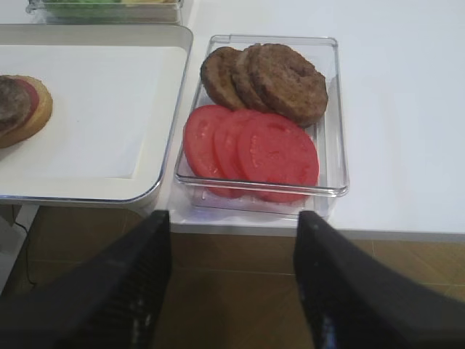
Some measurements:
Suppose the brown patty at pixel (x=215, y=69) is centered in the frame; which way should the camera turn to center the tan bun instead, right or left? left
If the camera were pointing due south, would the brown patty be west or east of the tan bun? west
